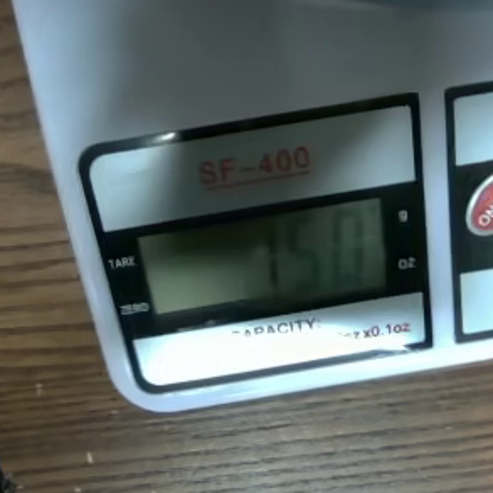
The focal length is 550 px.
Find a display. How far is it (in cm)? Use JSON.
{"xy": [263, 253], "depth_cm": 11.6}
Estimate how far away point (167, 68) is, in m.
0.10
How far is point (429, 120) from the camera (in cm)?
10.9
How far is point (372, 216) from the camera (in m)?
0.11
